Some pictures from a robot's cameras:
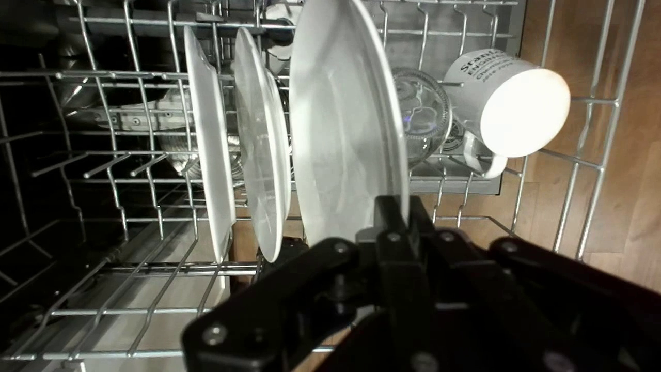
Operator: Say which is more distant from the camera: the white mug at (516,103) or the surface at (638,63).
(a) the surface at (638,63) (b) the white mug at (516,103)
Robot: a
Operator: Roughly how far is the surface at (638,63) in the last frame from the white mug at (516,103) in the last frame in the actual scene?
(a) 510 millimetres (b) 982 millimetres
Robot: b
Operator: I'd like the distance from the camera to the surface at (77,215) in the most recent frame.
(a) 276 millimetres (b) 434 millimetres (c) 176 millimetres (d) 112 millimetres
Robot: b
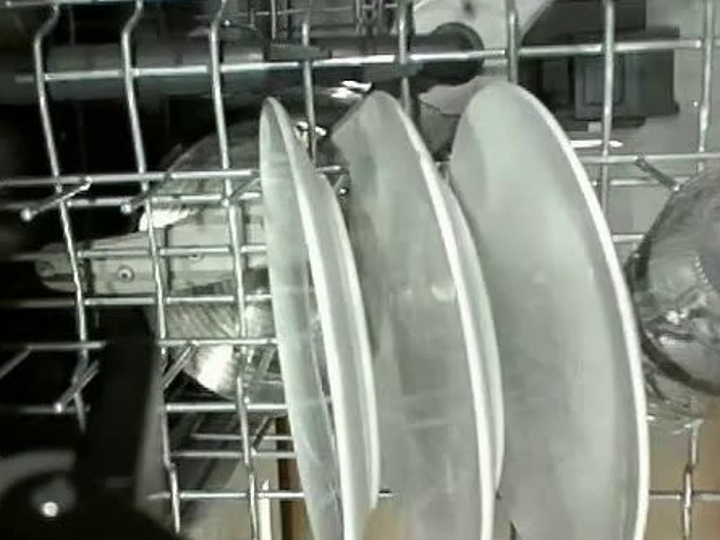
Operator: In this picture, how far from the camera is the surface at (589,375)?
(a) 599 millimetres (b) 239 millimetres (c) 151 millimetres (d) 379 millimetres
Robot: d
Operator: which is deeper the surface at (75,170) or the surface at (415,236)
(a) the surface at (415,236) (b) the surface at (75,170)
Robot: b
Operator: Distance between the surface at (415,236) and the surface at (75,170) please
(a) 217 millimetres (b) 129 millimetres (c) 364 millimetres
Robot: a
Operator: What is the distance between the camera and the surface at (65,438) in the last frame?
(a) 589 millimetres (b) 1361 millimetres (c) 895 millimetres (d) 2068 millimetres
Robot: a
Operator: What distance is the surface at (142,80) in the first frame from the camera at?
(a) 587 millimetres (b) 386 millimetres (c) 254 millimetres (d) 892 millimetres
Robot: b
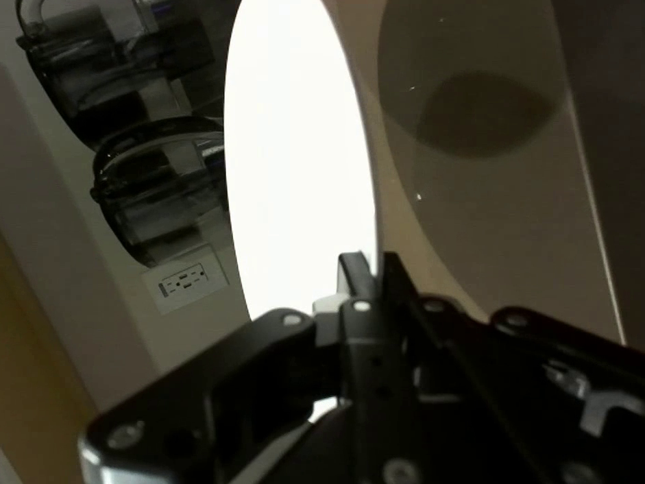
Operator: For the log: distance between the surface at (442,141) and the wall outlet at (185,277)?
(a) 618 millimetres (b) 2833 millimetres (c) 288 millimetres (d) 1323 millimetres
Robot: a
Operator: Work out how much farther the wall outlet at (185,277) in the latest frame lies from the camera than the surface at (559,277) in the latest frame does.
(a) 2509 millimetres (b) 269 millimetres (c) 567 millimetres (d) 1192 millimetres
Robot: c
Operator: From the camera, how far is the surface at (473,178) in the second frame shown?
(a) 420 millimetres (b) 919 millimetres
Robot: a
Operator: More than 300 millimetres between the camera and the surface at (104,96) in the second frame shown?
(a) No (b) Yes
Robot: b
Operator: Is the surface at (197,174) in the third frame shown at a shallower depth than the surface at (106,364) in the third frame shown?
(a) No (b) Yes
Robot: b
